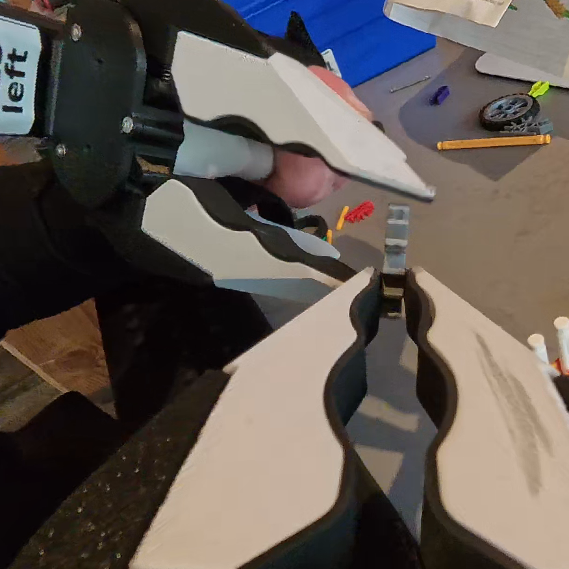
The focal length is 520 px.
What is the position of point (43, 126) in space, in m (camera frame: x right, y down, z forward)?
(-0.089, -0.060, 0.238)

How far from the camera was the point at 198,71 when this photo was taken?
18.6 centimetres

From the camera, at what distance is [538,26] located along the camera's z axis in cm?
32.8

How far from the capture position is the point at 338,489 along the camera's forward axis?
0.07 m

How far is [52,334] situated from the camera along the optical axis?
94.7 centimetres

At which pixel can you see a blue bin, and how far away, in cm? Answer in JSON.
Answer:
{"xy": [331, 2], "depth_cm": 52.2}

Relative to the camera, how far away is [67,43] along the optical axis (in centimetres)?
22.4

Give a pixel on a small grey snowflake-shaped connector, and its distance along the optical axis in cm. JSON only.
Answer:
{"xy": [397, 238], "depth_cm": 14.3}

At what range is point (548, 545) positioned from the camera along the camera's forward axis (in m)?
0.06

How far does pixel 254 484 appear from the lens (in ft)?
0.24

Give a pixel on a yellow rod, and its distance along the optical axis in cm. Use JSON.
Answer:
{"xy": [493, 143], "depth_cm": 36.7}

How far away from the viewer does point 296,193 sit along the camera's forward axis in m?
0.24
